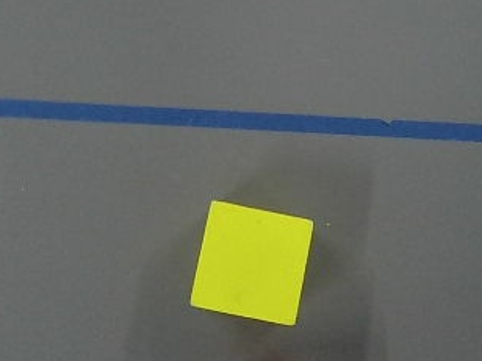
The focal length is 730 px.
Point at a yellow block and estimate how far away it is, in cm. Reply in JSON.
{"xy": [254, 250], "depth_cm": 35.1}
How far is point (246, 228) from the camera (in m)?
0.352
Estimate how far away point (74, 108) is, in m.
0.410
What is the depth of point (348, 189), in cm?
40.9
